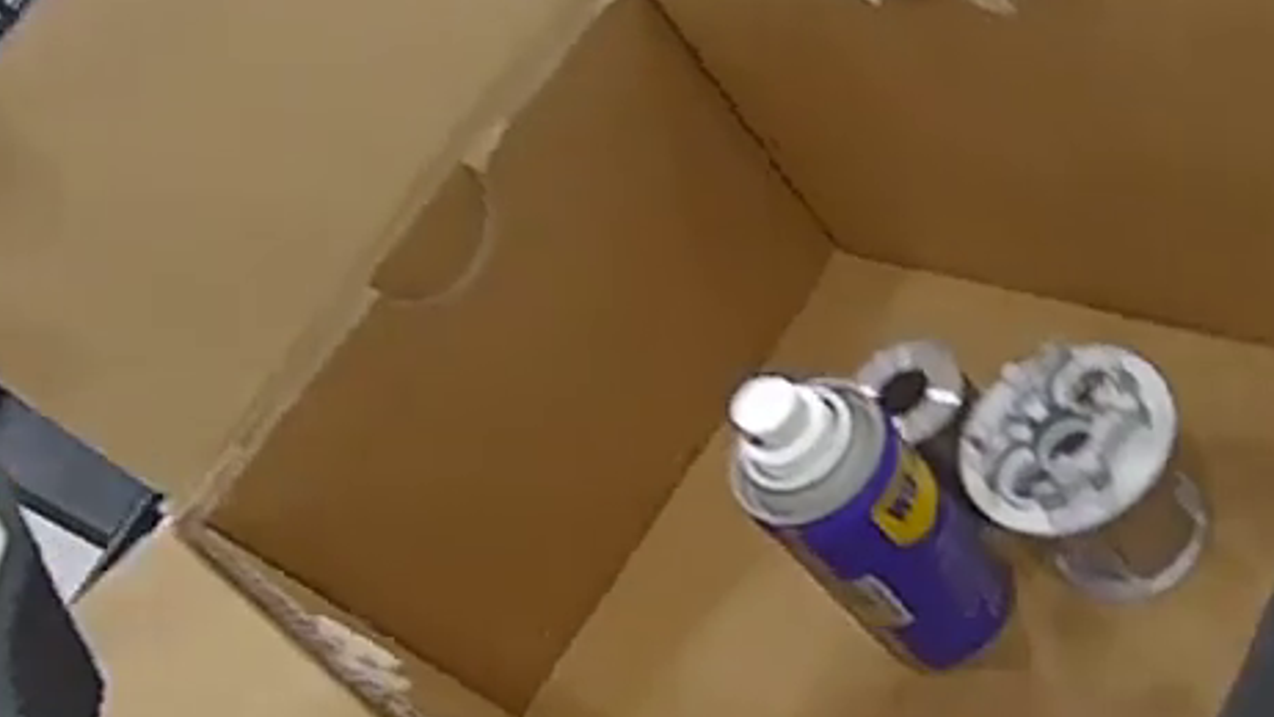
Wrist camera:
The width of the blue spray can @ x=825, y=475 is 4 cm.
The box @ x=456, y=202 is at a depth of 42 cm.
